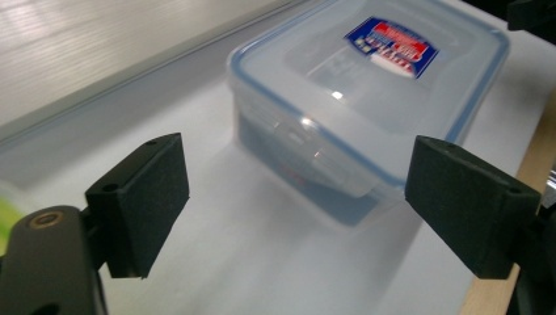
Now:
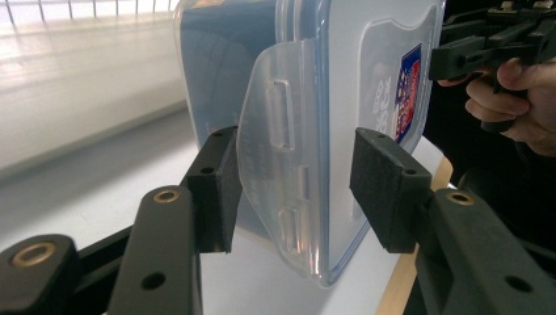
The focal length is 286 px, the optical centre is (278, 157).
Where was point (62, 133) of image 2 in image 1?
[101, 67]
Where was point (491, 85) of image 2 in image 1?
out of view
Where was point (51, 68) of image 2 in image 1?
[87, 11]
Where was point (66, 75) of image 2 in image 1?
[101, 15]
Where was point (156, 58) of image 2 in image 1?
out of view
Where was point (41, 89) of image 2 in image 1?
[79, 31]
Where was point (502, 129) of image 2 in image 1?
out of view
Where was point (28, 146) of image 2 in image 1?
[70, 82]
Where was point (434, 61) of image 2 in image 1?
moved
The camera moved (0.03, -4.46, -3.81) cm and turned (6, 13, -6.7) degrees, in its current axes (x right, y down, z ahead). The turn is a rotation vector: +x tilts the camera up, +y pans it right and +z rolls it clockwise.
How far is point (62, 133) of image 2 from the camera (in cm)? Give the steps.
Same point in image 1: (101, 67)
Lens distortion: small
With the camera's turn undone = (101, 67) rotated by (-6, -13, 6.7) degrees = (16, 59)
Shift in y = 59 - 133 = -74 px
Pixels from centre = 59 - 157 = -98 px
Depth = (focal length × move down - pixels from centre × move ahead) / shift = (286 × (-4.46) - (-98) × (-3.81)) / (-74) = (-1275.56 - 373.38) / (-74) = -1648.94 / (-74) = 22.3 cm
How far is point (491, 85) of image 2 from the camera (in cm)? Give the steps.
Same point in image 1: out of view, so can't triangulate
Depth ≈ 26.6 cm
